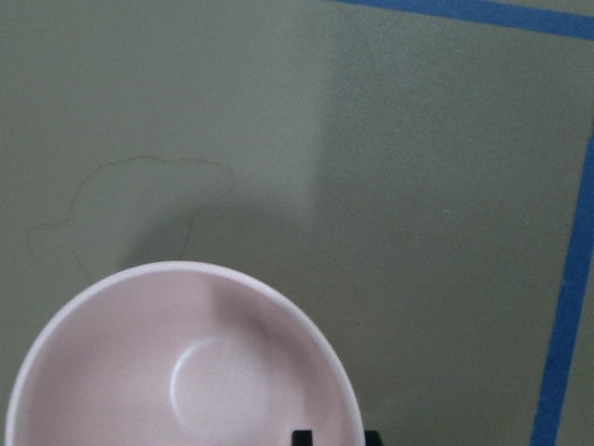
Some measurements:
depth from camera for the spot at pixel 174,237 Depth: 203 millimeters.
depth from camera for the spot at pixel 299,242 Depth: 196 millimeters.
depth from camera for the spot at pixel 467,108 Depth: 189 millimeters.
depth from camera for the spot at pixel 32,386 Depth: 151 millimeters.
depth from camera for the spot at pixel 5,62 Depth: 215 millimeters.
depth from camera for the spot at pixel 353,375 Depth: 191 millimeters.
